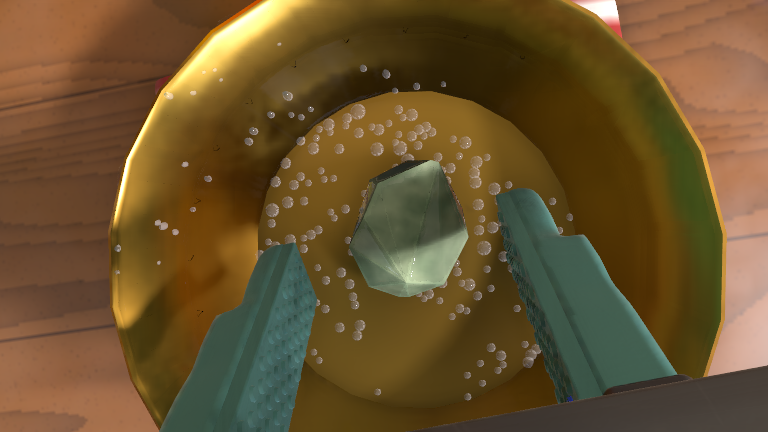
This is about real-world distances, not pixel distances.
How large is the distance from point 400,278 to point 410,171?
0.031 m

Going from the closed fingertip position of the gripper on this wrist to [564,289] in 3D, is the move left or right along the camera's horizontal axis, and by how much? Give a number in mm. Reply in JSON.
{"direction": "right", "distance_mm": 28}

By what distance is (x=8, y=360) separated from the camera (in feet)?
0.728

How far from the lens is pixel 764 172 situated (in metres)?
0.185

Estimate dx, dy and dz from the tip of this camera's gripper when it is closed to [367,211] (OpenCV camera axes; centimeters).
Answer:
(-1.0, -1.0, 0.7)

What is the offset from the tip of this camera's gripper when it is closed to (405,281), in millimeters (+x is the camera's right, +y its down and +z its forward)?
(1, 10, 8)

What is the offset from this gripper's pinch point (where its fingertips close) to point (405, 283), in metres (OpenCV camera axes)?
(0.001, 0.010, 0.008)

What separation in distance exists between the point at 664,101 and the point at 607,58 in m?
0.017

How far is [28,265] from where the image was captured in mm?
219

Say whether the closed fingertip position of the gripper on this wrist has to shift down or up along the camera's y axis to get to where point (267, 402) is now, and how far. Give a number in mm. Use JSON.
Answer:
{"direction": "down", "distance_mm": 27}

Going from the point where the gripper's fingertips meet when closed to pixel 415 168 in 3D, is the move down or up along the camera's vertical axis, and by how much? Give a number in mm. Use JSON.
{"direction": "up", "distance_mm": 23}

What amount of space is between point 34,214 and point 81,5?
83 mm

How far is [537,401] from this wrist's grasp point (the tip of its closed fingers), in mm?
65

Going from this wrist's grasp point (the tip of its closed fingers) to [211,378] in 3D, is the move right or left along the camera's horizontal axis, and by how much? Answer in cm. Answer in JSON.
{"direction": "left", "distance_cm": 3.7}

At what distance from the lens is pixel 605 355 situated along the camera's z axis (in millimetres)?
83

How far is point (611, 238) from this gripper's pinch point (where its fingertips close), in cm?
6.3

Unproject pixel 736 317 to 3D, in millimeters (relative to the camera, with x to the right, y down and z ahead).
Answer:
(119, 34, 188)

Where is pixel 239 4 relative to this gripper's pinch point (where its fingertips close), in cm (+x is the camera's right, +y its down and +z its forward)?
(-5.8, -8.7, 5.1)

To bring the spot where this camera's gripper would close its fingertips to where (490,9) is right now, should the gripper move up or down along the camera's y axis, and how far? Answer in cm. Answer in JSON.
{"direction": "up", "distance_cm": 6.2}

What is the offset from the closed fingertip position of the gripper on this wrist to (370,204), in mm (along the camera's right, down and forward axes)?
(-9, -12, 7)
